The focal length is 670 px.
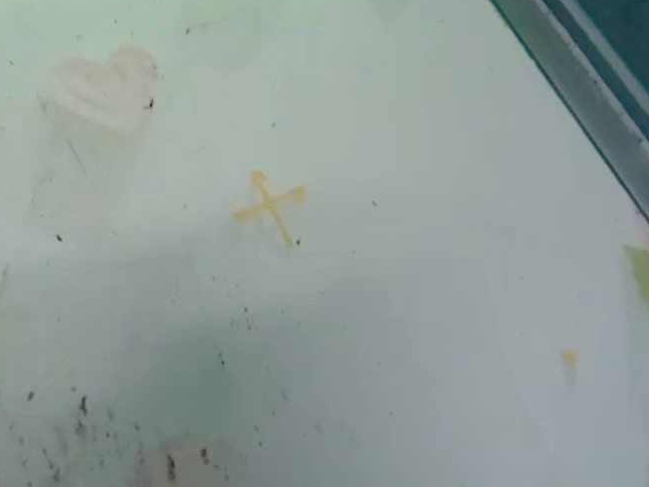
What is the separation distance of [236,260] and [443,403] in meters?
0.068

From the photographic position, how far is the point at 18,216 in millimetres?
189

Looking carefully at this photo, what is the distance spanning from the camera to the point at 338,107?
0.238 metres

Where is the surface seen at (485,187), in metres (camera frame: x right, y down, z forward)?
(0.049, -0.018, 0.242)

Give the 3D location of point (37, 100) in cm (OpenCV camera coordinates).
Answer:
(-9.4, -4.4, 20.4)

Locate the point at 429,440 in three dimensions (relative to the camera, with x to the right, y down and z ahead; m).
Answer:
(0.025, 0.049, 0.203)

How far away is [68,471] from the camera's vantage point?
0.170m

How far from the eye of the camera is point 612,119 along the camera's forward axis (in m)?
0.312

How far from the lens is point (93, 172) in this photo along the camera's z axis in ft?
0.661

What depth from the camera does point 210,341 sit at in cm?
19.4

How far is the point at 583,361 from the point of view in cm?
22.7

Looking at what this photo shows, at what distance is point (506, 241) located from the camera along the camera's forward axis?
0.236 meters

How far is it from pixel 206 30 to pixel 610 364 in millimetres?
158

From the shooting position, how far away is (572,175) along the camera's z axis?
253 millimetres

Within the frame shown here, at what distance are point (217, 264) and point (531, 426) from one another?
9.5cm

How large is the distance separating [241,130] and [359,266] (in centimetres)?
5.5

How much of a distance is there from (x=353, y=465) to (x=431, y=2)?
0.161 meters
